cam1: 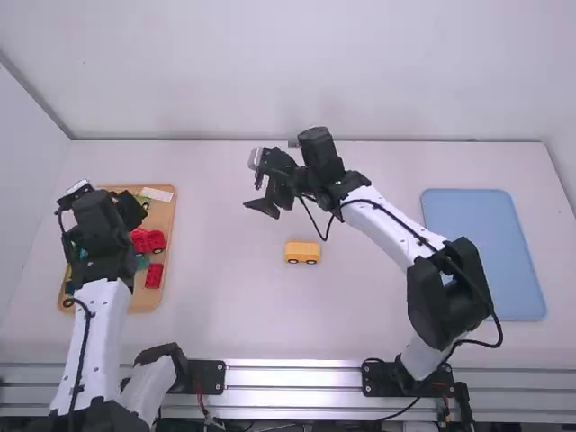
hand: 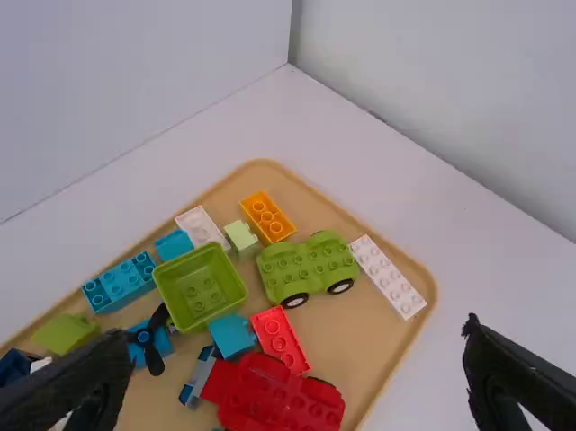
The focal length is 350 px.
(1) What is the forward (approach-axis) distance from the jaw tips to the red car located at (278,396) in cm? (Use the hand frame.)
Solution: 11.2 cm
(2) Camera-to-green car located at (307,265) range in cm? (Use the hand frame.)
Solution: 34.8 cm
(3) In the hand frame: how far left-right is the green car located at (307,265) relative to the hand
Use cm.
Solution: 1.2 cm to the right
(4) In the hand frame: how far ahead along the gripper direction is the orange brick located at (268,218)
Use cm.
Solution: 27.0 cm
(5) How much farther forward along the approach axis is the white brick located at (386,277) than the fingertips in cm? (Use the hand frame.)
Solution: 22.9 cm
